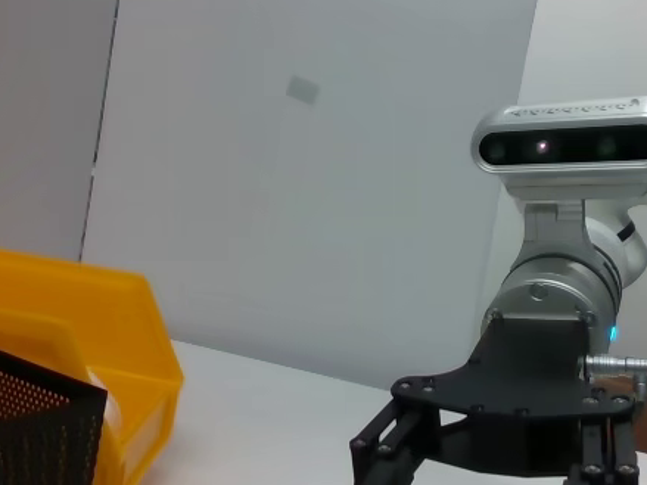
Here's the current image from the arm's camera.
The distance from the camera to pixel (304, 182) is 87.1 cm.
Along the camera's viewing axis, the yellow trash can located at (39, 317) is 42.0 cm out.
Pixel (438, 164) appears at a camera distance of 84.9 cm.
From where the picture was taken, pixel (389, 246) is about 86.5 cm away.
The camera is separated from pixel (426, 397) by 37.4 cm.
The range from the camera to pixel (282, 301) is 88.8 cm.
